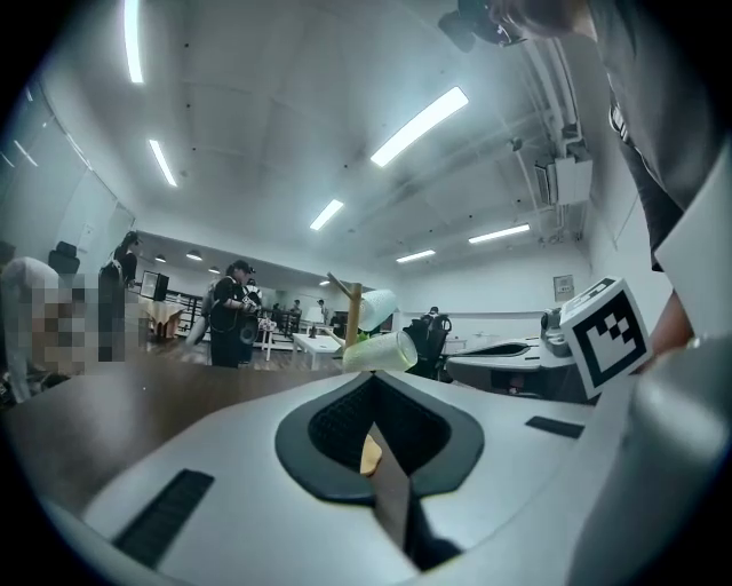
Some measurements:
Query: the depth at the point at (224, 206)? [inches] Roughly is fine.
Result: Approx. 126 in
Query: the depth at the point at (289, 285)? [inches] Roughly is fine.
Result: Approx. 212 in
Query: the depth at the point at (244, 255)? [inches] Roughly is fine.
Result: Approx. 140 in
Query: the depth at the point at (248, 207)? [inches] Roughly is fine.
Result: Approx. 140 in
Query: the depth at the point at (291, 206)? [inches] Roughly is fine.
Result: Approx. 153 in
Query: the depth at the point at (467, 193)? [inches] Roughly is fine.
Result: Approx. 109 in
